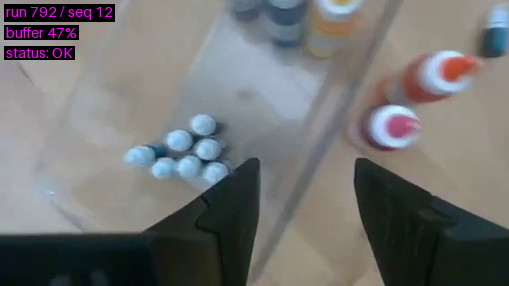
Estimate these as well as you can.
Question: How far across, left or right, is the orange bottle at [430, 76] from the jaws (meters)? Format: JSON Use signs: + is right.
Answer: {"right_m": 0.083}

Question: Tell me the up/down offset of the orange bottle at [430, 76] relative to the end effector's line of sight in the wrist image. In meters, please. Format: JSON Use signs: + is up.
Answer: {"up_m": 0.018}

